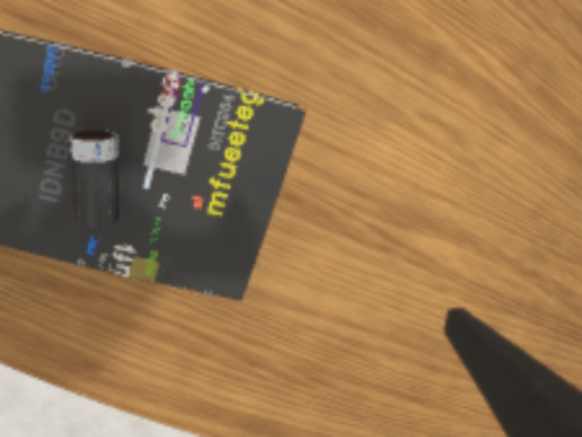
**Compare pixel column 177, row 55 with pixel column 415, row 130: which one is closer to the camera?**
Pixel column 177, row 55.

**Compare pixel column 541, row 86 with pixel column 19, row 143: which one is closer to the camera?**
Pixel column 19, row 143.

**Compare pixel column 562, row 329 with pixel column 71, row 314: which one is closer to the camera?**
Pixel column 71, row 314.

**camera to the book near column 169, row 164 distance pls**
31.4cm.

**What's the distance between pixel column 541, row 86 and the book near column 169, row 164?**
26.8cm.

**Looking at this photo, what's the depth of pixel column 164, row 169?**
31.5cm.

